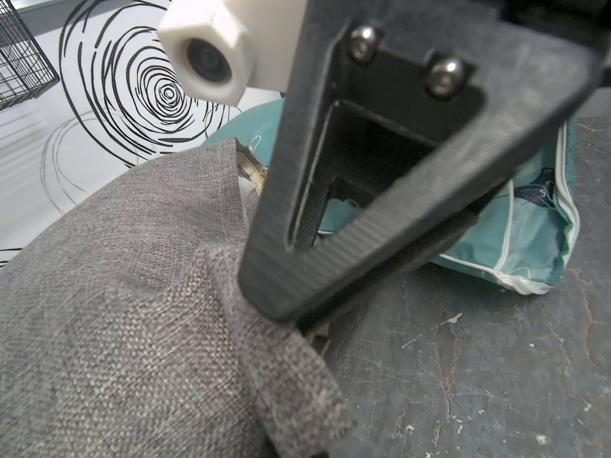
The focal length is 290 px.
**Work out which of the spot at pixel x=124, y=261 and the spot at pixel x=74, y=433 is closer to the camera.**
The spot at pixel x=74, y=433.

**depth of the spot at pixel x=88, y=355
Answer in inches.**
About 3.2 inches.

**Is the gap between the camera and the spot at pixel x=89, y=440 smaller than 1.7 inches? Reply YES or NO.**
NO.

